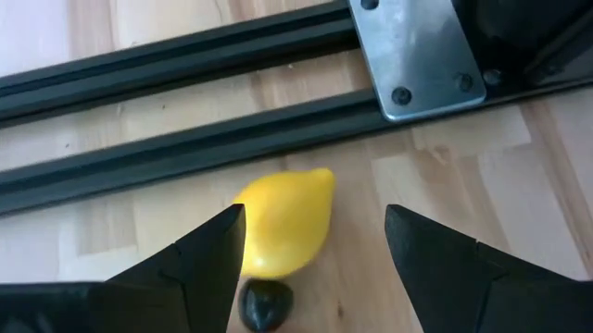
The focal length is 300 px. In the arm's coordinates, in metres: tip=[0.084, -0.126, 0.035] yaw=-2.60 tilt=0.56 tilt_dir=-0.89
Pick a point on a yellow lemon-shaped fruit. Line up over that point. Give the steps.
Yellow lemon-shaped fruit: pixel (282, 222)
Where the gripper would land: (324, 219)
Gap right in the image ≈ -0.019 m
Gap up in the image ≈ -0.002 m
Image right, in the arm's axes = (cos(yaw), sin(yaw)) = (cos(-2.60), sin(-2.60)) = (-0.857, -0.516)
Image up, in the arm's axes = (-sin(yaw), cos(yaw)) = (0.516, -0.857)
Move = gap right * image right + gap up * image up = -0.019 * (-0.857, -0.516) + (-0.002) * (0.516, -0.857) = (0.015, 0.012) m
Target = tip + move = (0.084, -0.126) + (0.015, 0.012) = (0.099, -0.114) m
Distance to move = sqrt(0.015^2 + 0.012^2) = 0.019 m
Lined up to begin with (within 0.02 m)? 0.019 < 0.02, so yes
